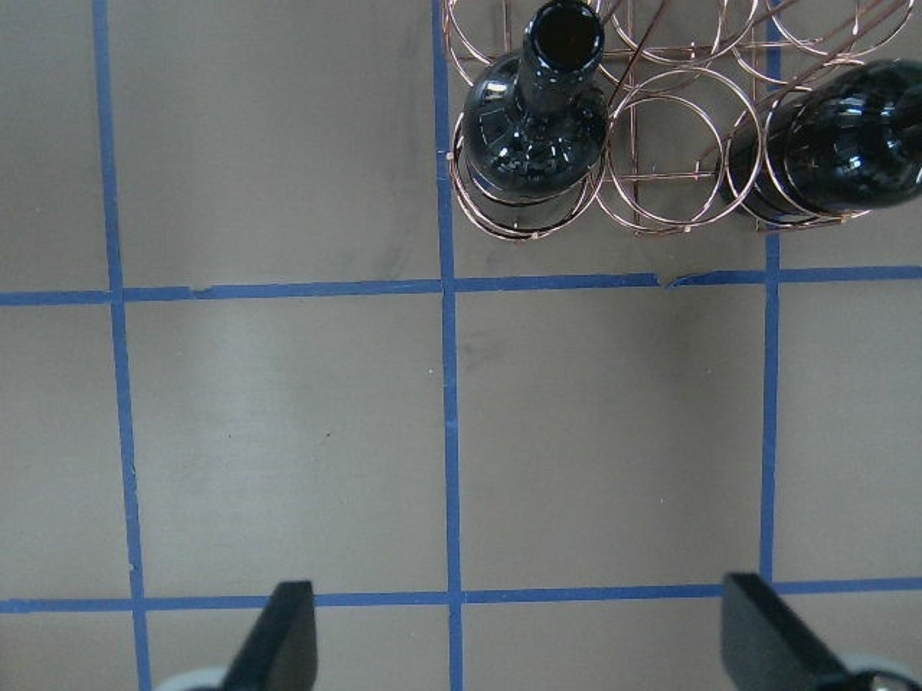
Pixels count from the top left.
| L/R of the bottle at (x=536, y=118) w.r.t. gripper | Right |
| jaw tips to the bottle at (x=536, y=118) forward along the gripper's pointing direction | 0.141 m |
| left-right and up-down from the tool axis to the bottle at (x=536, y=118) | 0.019 m to the right / 0.144 m up |
